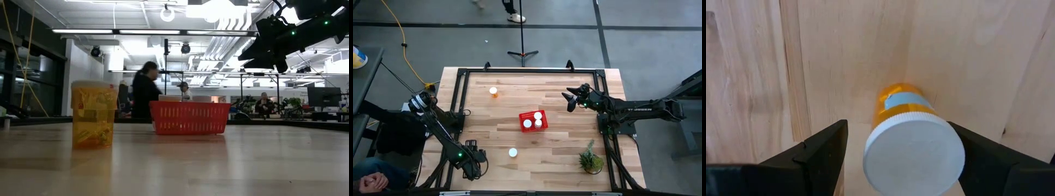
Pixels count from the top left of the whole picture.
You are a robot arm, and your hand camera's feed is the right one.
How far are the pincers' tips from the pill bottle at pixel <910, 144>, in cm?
4.0
